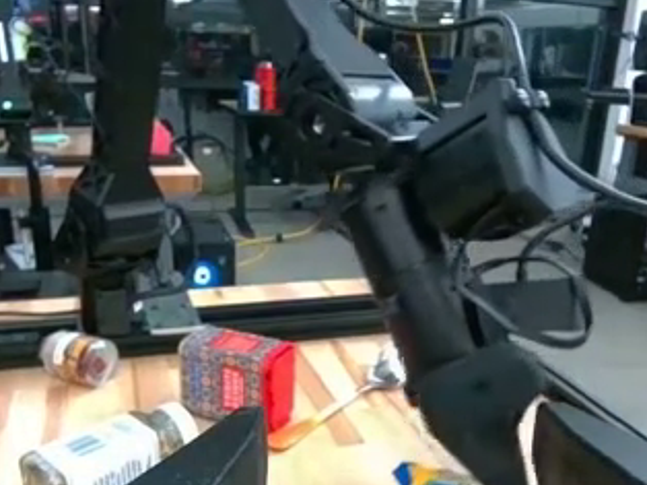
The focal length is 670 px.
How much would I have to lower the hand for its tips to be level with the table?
8.9 in

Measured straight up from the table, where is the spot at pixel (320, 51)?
10.9 in

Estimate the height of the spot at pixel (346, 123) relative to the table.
9.6 in

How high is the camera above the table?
11.3 in

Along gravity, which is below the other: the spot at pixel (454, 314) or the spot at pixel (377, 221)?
the spot at pixel (454, 314)

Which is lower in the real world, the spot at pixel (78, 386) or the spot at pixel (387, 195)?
the spot at pixel (78, 386)

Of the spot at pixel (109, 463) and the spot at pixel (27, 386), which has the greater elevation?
the spot at pixel (109, 463)

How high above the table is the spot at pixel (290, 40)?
11.1 in

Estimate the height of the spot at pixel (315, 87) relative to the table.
10.2 in

